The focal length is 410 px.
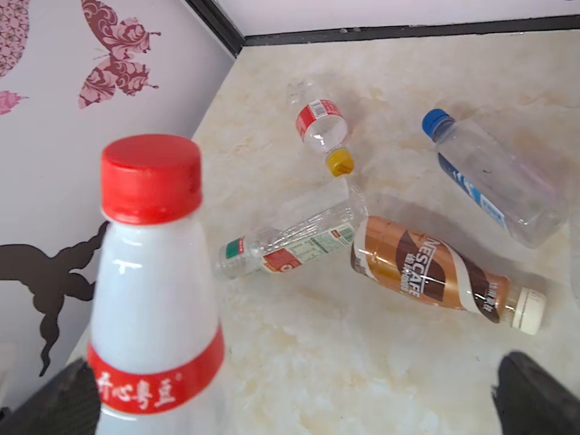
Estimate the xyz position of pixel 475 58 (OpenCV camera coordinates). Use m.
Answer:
(0.233, -0.187, 0.488)

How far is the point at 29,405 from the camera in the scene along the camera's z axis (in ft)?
0.274

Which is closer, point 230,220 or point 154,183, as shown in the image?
point 154,183

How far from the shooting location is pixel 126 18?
0.677 metres

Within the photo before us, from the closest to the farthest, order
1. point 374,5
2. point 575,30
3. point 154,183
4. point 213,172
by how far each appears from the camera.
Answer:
1. point 154,183
2. point 575,30
3. point 374,5
4. point 213,172

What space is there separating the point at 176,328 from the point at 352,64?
0.546 meters

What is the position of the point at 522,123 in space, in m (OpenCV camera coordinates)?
(0.249, -0.095, 0.427)

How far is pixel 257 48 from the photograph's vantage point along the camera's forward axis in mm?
757

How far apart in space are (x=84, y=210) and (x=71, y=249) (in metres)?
0.063

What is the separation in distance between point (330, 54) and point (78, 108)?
41.9 centimetres

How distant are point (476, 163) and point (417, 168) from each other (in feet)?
0.318

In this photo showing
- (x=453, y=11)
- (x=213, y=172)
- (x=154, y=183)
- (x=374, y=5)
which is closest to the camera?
(x=154, y=183)

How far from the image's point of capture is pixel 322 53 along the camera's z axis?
65.3 centimetres

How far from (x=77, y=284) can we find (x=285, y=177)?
41.7cm

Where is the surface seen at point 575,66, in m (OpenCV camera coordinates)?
(0.307, -0.152, 0.418)

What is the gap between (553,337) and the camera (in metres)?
0.353

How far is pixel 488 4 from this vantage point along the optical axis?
0.500m

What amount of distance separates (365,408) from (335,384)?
37 millimetres

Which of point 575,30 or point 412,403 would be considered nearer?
point 412,403

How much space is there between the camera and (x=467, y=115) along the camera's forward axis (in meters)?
0.469

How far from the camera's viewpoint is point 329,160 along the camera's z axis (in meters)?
0.498

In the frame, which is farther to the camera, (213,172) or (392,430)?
(213,172)

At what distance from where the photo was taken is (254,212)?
594 millimetres
